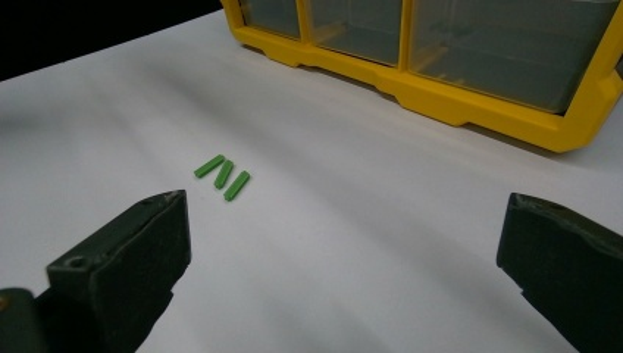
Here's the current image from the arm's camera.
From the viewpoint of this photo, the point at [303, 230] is 19 centimetres away.
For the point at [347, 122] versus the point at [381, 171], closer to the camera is the point at [381, 171].
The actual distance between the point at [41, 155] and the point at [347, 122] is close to 29 centimetres.
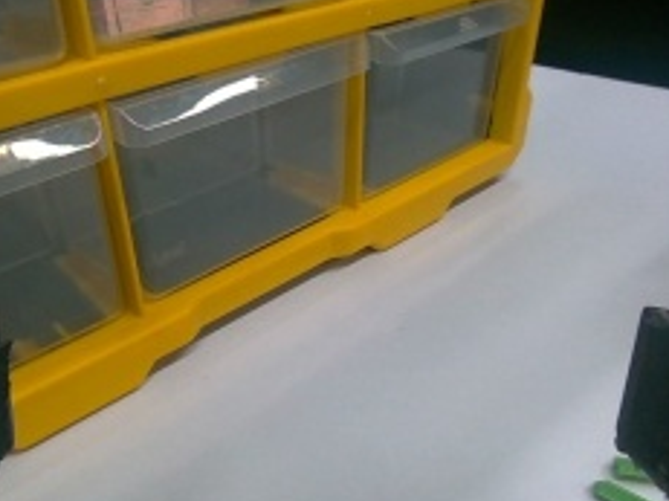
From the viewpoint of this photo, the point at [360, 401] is 24 centimetres away.
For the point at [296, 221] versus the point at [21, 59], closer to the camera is the point at [21, 59].
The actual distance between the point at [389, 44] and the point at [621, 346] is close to 16 centimetres.
